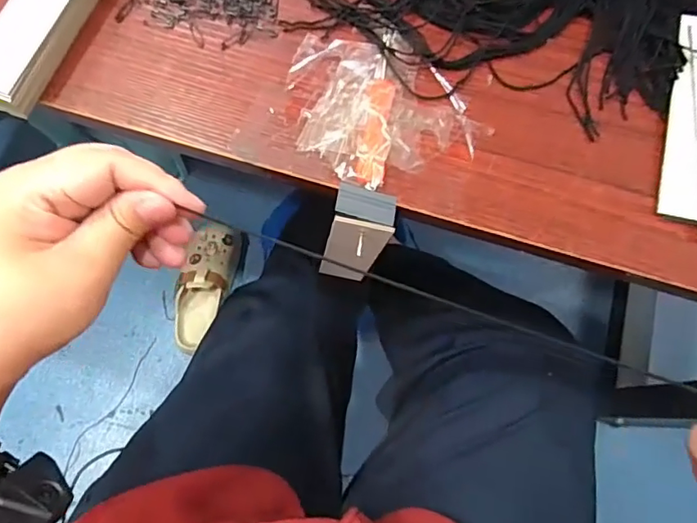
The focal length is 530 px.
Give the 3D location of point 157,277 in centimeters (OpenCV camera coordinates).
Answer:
(-36.6, 3.1, 99.6)

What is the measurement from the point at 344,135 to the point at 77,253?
159 millimetres

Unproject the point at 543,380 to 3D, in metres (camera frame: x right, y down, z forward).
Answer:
(0.153, 0.093, 0.435)

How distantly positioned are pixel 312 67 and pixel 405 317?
348 mm

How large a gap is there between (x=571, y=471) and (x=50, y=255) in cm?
39.1

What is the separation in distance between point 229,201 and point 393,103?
0.76 metres

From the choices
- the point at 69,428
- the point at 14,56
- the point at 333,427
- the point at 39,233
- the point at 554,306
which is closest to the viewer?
the point at 39,233

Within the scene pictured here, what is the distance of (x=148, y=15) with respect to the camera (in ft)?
1.06

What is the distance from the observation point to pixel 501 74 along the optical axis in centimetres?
32.1

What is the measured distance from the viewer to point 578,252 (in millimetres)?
293

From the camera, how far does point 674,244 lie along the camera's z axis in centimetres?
29.6

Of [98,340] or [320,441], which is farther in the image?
[98,340]

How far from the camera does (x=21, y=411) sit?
92.7 cm

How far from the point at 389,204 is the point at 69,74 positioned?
20.9 cm

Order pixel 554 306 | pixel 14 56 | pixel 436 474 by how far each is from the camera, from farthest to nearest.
pixel 554 306
pixel 436 474
pixel 14 56

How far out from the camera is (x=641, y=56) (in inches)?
12.65

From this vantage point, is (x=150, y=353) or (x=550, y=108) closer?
(x=550, y=108)

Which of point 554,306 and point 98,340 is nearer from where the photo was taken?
point 98,340

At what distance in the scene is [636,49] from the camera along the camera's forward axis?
12.67 inches

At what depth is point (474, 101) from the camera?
0.32 meters

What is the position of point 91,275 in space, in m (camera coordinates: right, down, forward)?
(-0.104, 0.006, 0.208)

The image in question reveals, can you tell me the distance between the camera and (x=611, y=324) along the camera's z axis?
1025 mm

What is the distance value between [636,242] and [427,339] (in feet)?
0.89
